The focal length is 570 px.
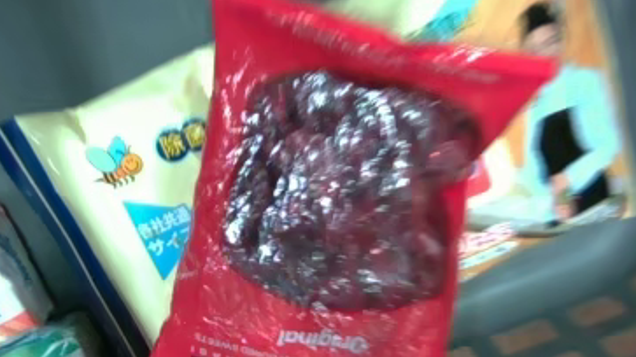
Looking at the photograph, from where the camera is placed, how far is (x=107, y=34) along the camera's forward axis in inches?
8.36

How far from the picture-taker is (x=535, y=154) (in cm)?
22.0

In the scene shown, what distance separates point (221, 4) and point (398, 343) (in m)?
0.125

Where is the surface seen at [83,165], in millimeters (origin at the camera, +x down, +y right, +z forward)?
(-5, -83, 196)

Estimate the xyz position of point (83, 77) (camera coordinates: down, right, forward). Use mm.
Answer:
(-39, -90, 214)

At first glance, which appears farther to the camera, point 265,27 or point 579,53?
point 579,53

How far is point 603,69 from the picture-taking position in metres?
0.221

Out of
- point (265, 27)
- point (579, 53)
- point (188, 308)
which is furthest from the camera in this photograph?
point (579, 53)

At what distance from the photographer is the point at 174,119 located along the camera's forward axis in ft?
0.646

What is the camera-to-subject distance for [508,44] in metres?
0.207

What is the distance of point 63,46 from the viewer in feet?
0.691

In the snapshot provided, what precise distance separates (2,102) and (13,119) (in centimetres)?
2.5

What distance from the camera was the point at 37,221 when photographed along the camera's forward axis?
0.734 feet

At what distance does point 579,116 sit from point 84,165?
0.601ft

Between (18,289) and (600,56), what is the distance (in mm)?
235

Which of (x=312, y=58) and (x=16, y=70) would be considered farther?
(x=16, y=70)

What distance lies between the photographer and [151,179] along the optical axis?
19.9cm

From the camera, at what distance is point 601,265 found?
263 millimetres

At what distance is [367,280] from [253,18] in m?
0.091

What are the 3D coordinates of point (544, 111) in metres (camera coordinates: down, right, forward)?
(-0.025, 0.083, 0.216)

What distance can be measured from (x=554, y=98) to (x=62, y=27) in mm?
185

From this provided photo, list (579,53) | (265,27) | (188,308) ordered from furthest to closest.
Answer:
(579,53), (188,308), (265,27)

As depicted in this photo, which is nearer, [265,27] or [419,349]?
[265,27]
